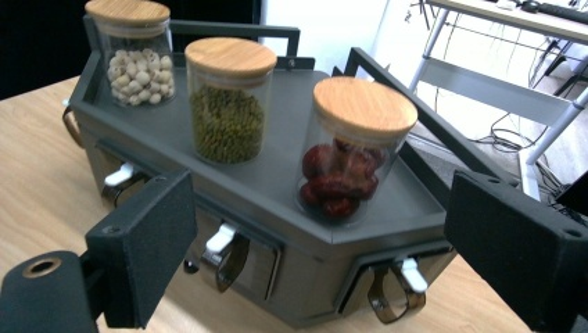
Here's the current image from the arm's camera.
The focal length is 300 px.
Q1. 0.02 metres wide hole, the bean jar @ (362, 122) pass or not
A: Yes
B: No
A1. B

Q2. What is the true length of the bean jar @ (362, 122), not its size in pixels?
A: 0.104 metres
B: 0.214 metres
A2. A

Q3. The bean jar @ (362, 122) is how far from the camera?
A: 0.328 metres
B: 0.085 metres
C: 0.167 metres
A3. C

